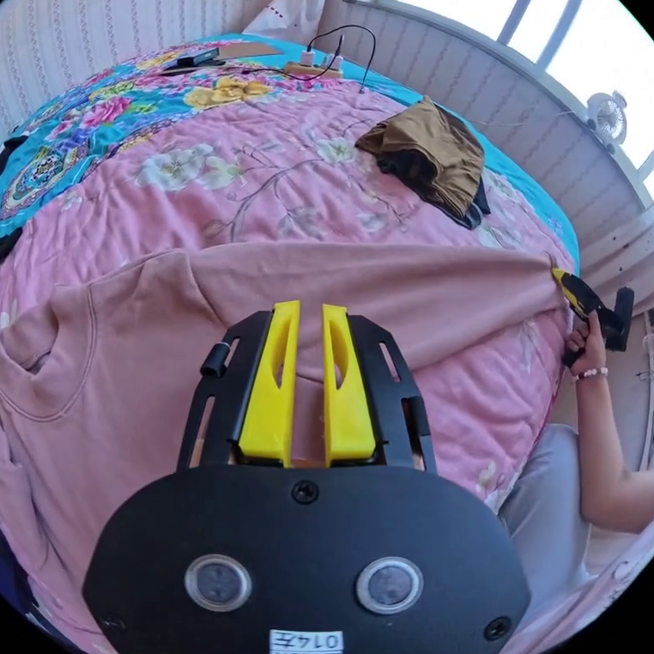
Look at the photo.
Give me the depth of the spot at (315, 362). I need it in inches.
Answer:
8.8 in.
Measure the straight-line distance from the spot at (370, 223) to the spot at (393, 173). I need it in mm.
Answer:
142 mm.
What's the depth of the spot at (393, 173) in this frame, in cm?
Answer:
35.4 cm.
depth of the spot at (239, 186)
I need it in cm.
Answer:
27.0 cm.
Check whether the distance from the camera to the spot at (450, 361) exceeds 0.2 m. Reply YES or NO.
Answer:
YES.
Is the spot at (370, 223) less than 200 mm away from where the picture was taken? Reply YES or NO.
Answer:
NO.
